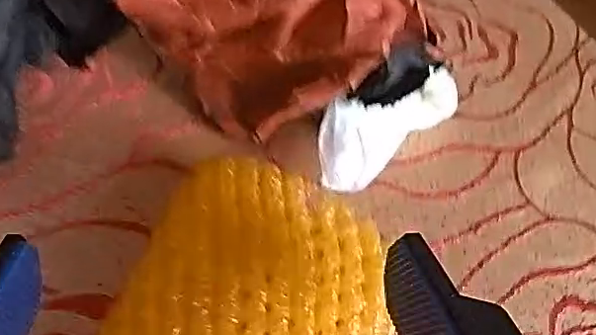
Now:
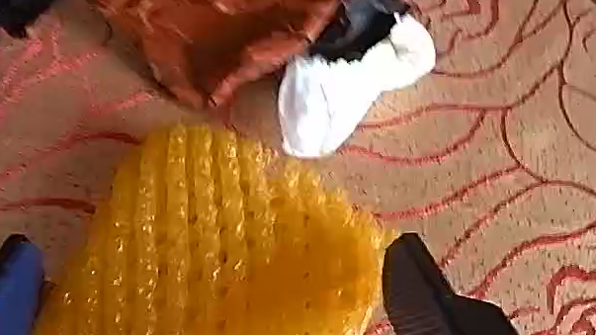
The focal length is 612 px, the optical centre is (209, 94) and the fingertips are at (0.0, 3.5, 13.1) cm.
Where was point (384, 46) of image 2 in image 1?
[415, 94]
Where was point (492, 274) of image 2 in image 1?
[501, 300]
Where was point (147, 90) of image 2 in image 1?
[194, 122]
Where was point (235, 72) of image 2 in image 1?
[281, 111]
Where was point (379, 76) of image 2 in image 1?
[407, 118]
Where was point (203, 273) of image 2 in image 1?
[251, 291]
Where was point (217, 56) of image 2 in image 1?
[263, 95]
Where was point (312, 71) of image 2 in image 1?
[350, 113]
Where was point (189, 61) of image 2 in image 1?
[235, 98]
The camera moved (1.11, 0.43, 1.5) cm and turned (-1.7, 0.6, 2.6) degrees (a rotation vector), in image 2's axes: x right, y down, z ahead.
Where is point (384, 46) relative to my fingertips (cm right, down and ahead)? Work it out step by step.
Same point in image 1: (415, 94)
Lens distortion: too large to triangulate
Estimated depth ≈ 15.5 cm
Right of the camera ≈ 4.6 cm
Down from the camera ≈ -1.3 cm
From the fingertips = (right, down, depth) - fingertips = (4.6, -1.3, 15.5) - (0.0, 3.5, 13.1) = (4.6, -4.8, 2.4) cm
Between the fingers? no
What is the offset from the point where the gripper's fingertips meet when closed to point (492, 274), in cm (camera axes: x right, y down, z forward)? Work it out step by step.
Same point in image 1: (501, 300)
Lens distortion: too large to triangulate
Estimated depth ≈ 14.1 cm
Right of the camera ≈ 7.3 cm
Down from the camera ≈ 4.6 cm
From the fingertips = (right, down, depth) - fingertips = (7.3, 4.6, 14.1) - (0.0, 3.5, 13.1) = (7.3, 1.1, 1.0) cm
Between the fingers? no
